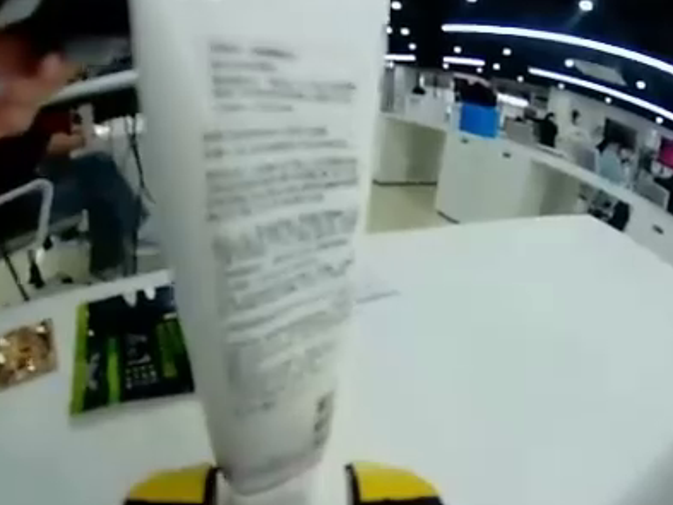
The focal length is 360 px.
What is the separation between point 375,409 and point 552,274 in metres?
0.32

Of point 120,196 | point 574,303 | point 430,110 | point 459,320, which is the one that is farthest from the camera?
point 430,110

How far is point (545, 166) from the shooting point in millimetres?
2231

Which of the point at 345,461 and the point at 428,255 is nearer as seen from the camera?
the point at 345,461

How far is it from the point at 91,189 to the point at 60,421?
1335 mm

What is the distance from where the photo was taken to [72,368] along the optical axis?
0.17 m

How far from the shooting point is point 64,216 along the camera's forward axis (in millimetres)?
1076

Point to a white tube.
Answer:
(273,226)

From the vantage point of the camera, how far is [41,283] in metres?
1.16

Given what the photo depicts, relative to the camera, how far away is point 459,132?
2575 millimetres

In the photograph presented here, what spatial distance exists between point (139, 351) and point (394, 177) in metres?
3.55

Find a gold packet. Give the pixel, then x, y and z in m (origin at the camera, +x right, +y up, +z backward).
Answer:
(17, 355), at (-0.220, -0.063, -0.168)

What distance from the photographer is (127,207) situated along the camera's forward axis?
4.168 feet

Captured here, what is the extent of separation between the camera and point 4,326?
193mm

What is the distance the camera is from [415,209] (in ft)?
9.70

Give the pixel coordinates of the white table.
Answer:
(538, 346)

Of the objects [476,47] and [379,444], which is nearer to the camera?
[379,444]

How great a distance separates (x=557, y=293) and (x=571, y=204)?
120.16 inches

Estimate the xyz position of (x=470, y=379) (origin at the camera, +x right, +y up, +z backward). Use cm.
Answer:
(8.9, -7.8, -21.0)

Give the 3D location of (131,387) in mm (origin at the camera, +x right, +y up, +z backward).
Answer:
(-115, -74, -167)
